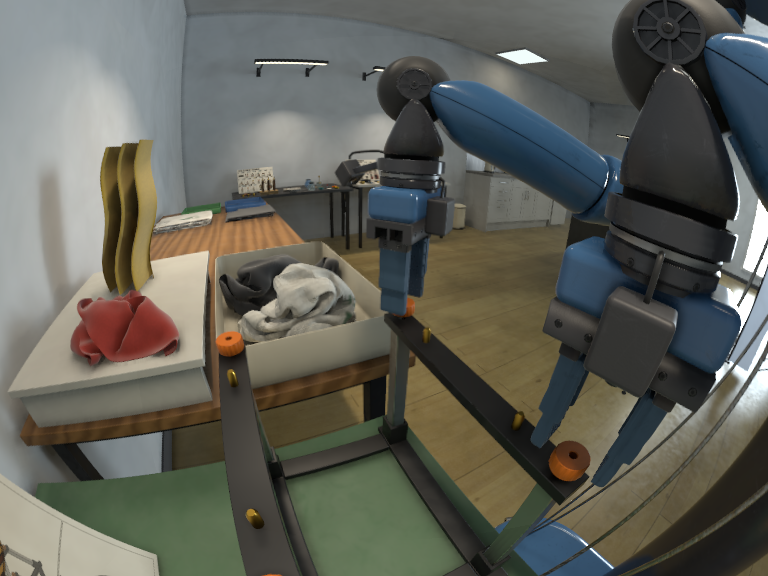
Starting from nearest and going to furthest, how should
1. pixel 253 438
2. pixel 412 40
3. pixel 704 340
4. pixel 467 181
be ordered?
pixel 704 340, pixel 253 438, pixel 412 40, pixel 467 181

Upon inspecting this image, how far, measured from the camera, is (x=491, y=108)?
248 mm

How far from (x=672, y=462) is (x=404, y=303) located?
175.5cm

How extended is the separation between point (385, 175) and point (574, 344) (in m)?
0.231

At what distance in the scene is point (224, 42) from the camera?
102.34 inches

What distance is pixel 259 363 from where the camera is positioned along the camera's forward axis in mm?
451

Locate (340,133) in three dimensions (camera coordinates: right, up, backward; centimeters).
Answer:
(-55.3, 196.5, -373.8)

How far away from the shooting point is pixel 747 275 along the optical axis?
3.293m

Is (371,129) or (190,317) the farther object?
(371,129)

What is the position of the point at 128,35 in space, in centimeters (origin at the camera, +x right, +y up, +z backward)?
(-120.9, 119.5, -82.5)

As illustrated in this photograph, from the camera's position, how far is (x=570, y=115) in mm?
5570

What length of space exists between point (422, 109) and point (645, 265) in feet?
0.749

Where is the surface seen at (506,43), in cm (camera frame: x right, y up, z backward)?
(179.5, 358.3, -350.7)

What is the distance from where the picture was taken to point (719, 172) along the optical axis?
2.47 inches

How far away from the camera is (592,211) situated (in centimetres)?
28.1

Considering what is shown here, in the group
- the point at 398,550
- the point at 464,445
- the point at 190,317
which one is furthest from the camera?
the point at 464,445

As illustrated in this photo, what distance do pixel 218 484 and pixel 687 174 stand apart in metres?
0.569

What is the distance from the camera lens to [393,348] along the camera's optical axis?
0.398 m

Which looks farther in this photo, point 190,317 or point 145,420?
point 190,317

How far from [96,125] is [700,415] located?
331.6cm

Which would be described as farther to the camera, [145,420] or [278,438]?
[278,438]

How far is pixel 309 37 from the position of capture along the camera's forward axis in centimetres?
301.5

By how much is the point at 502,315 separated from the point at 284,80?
3.490m
